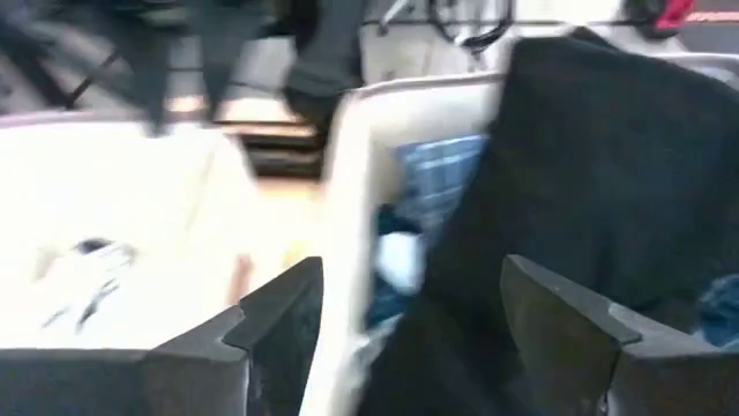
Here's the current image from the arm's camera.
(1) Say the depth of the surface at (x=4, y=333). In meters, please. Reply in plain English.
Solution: Judging by eye, the surface at (x=4, y=333) is 0.382 metres from the camera.
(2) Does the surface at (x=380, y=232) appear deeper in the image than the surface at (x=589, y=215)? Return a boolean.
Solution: true
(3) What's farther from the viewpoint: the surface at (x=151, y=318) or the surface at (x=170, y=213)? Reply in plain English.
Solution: Between the surface at (x=151, y=318) and the surface at (x=170, y=213), the greater distance from the camera belongs to the surface at (x=170, y=213).
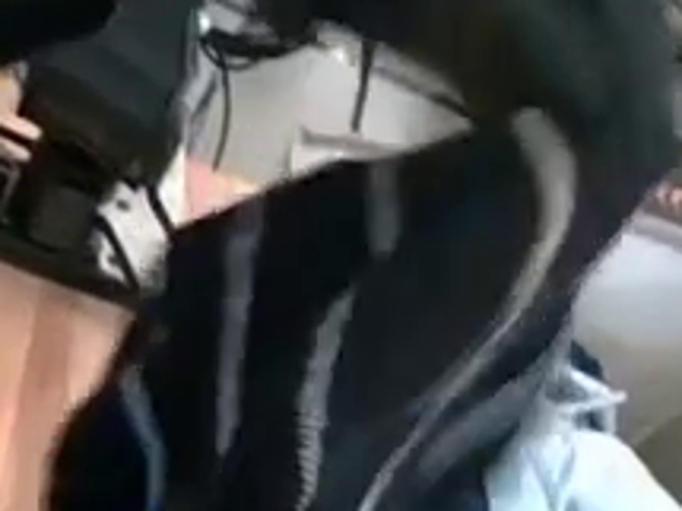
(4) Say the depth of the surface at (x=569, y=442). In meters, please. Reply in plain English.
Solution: Judging by eye, the surface at (x=569, y=442) is 0.480 metres from the camera.
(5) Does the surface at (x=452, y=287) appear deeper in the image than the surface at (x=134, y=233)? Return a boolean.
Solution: false
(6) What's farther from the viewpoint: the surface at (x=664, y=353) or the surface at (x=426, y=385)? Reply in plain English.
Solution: Between the surface at (x=664, y=353) and the surface at (x=426, y=385), the greater distance from the camera belongs to the surface at (x=664, y=353).
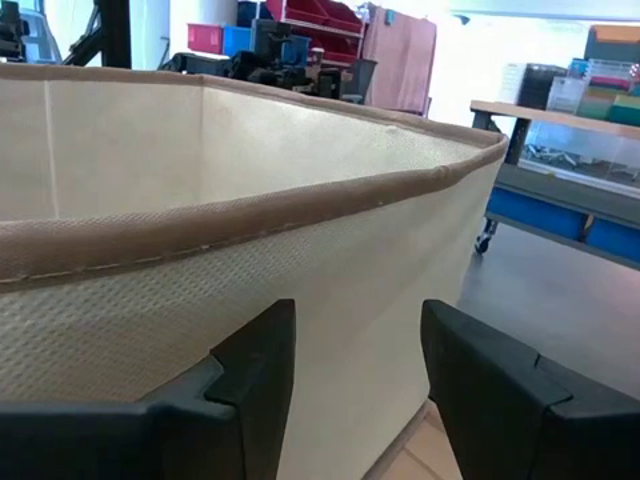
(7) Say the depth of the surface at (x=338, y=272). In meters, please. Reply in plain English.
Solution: Judging by eye, the surface at (x=338, y=272) is 0.130 metres from the camera.
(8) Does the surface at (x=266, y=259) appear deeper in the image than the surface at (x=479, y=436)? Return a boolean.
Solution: true
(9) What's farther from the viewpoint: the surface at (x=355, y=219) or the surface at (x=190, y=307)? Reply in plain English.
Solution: Between the surface at (x=355, y=219) and the surface at (x=190, y=307), the greater distance from the camera belongs to the surface at (x=355, y=219).
